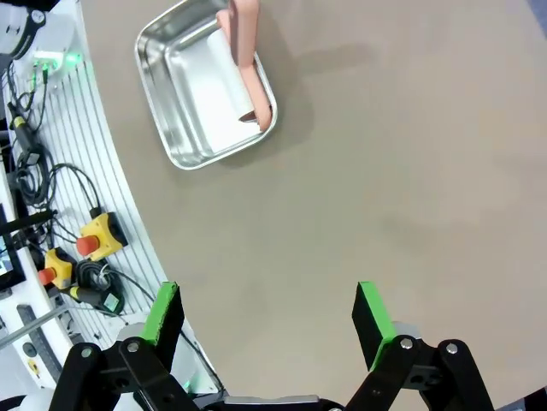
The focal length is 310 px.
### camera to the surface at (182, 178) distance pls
38.0 centimetres

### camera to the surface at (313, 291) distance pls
36.7 centimetres

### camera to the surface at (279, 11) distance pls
31.0 centimetres

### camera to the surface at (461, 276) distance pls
31.7 centimetres

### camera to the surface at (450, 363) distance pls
8.7 centimetres

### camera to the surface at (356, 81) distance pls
30.7 centimetres

